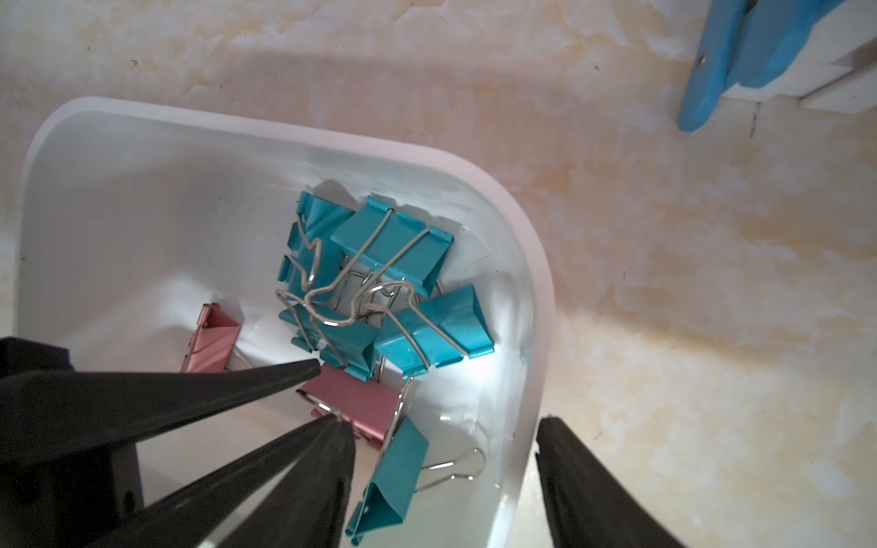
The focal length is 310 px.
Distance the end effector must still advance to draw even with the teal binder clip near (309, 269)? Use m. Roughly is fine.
about 0.09 meters
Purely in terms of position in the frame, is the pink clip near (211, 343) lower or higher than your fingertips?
higher
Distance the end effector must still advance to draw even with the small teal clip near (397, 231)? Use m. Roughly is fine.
about 0.09 meters
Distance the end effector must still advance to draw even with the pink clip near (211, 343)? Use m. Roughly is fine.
about 0.09 meters
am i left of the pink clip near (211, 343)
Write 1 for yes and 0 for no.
0
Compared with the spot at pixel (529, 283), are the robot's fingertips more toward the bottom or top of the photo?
bottom
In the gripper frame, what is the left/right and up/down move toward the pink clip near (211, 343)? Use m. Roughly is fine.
left by 0.15 meters / down by 0.04 meters
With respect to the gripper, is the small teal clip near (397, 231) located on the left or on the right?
left
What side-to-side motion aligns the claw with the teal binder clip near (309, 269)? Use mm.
left by 74 millimeters
